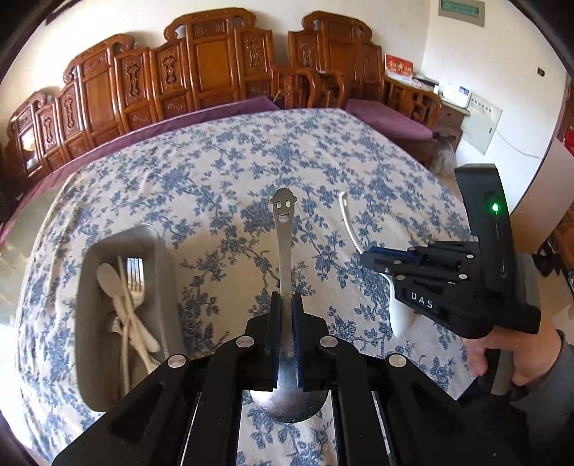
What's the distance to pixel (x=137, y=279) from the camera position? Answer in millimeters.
216
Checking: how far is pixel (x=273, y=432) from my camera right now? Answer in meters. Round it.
0.15
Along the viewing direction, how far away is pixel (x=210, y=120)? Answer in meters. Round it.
0.87
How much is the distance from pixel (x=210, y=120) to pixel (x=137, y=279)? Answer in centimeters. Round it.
92
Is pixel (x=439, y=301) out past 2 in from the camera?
Yep.
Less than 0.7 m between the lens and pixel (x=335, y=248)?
Yep.
